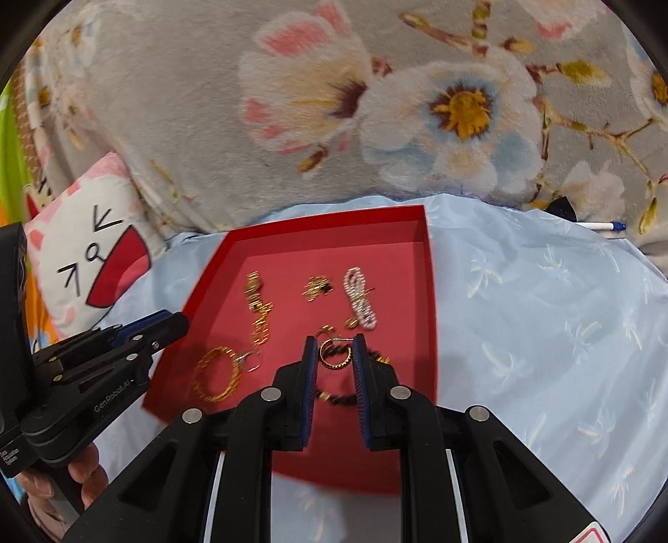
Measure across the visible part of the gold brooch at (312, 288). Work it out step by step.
Physical size ≈ 3.3 cm
Endpoints: (302, 294), (329, 280)
Size in pixels = √((329 - 302)² + (294 - 280)²) = 30 px
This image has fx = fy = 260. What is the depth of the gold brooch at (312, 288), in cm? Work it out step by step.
Distance = focal length · physical size / size in pixels = 260 · 3.3 / 30 = 28.6 cm
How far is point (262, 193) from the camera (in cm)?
38.3
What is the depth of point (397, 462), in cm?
14.8
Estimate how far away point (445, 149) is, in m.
0.252
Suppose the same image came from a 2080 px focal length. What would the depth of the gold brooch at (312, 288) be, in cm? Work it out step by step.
Distance = focal length · physical size / size in pixels = 2080 · 3.3 / 30 = 228.8 cm
